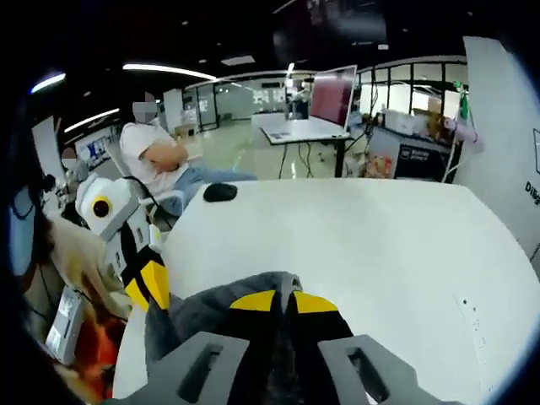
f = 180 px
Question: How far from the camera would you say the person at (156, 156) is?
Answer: Its depth is about 64.9 centimetres.

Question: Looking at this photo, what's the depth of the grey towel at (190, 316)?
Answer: The camera is 12.7 centimetres from the grey towel at (190, 316).

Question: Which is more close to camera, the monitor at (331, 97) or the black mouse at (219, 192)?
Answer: The black mouse.

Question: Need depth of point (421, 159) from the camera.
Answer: Close to 160.2 centimetres.

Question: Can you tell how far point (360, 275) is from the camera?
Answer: The depth is 25.5 centimetres.

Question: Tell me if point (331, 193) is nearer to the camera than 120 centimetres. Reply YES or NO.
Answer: YES

